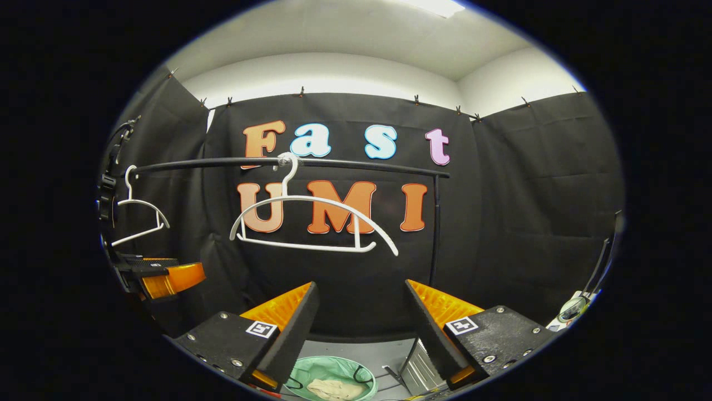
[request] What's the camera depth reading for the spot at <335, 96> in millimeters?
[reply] Approx. 1027 millimetres
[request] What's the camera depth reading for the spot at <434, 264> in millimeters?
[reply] Approx. 487 millimetres
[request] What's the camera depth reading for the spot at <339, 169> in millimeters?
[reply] Approx. 982 millimetres
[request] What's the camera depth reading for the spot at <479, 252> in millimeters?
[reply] Approx. 1049 millimetres
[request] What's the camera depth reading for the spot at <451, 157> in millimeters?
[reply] Approx. 1091 millimetres
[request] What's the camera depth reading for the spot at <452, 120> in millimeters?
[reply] Approx. 1140 millimetres
